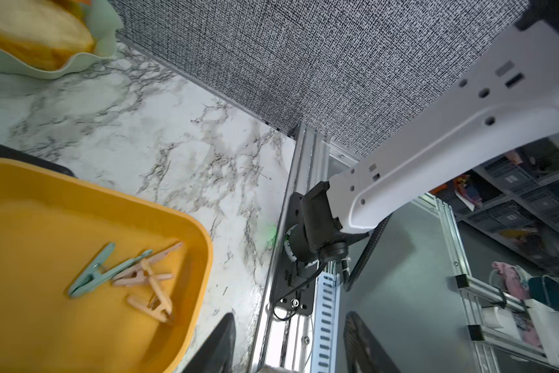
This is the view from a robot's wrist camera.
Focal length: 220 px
### Which direction and how far sideways to align the fingertips with the loose clothespins near (130, 271)? In cm, please.
left: 17.9 centimeters

### What is the depth value of the loose clothespins near (130, 271)? In cm, please.
around 24.8 centimeters

